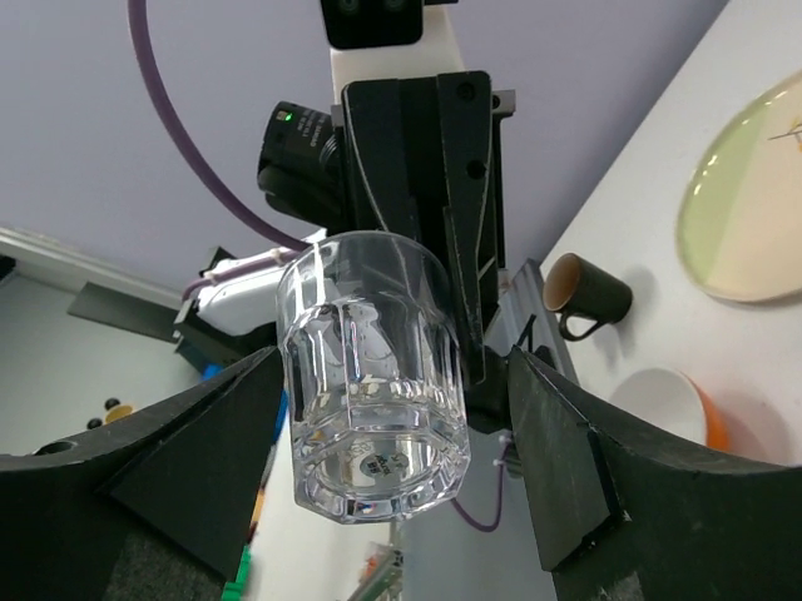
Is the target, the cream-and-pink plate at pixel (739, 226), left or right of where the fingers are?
right

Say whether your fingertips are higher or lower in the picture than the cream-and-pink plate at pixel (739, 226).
lower

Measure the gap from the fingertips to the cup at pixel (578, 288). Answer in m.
0.410 m

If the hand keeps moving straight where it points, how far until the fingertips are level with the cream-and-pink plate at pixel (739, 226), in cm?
24.7 cm

